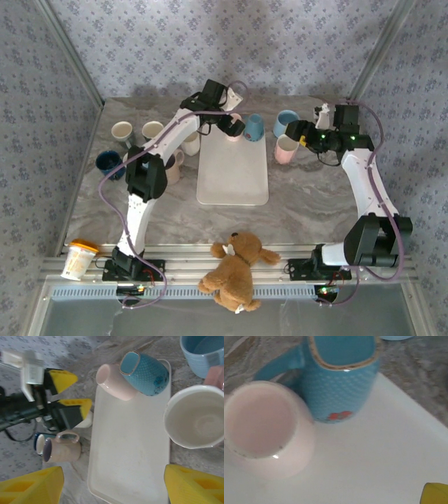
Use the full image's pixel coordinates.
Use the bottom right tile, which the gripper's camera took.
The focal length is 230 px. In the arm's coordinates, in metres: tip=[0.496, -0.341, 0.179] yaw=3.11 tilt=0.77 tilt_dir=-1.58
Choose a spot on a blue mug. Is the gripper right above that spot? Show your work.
Blue mug: at (341, 364)
Spot straight below the gripper: (309, 489)
Offset right in the picture ~ 0.022 m
Offset up in the picture ~ 0.083 m
Picture right, in the arm's axes = (cos(yaw), sin(yaw)) = (cos(3.11), sin(3.11)) = (-1.000, 0.032)
Picture up, in the arm's axes = (-sin(yaw), cos(yaw)) = (-0.032, -1.000)
Move = offset right * picture right + offset up * picture up = 0.022 * (-1.000, 0.032) + 0.083 * (-0.032, -1.000) = (-0.025, -0.082) m
Goal = tip + move = (0.496, -0.341) + (-0.025, -0.082) = (0.471, -0.423) m
Distance to move = sqrt((-0.025)**2 + (-0.082)**2) = 0.086 m
Lined up (within 0.02 m)? 0.086 >= 0.02, so no
